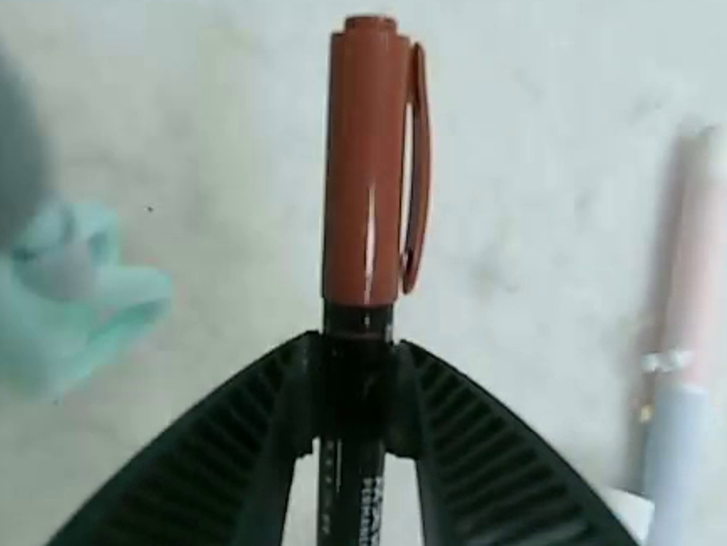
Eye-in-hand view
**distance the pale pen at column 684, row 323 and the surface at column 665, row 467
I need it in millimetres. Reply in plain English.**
distance from the pale pen at column 684, row 323 to the surface at column 665, row 467 is roughly 44 millimetres

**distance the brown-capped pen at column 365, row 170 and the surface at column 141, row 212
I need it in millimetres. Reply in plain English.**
distance from the brown-capped pen at column 365, row 170 to the surface at column 141, row 212 is roughly 119 millimetres

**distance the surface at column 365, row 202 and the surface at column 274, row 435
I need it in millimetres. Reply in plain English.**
distance from the surface at column 365, row 202 to the surface at column 274, row 435 is roughly 42 millimetres

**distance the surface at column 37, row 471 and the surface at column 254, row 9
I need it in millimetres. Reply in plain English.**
distance from the surface at column 37, row 471 to the surface at column 254, row 9 is roughly 151 millimetres

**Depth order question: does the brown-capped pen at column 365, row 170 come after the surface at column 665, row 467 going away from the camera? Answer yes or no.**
no

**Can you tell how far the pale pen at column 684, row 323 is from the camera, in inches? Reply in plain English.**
The estimated depth of the pale pen at column 684, row 323 from the camera is 9 inches.

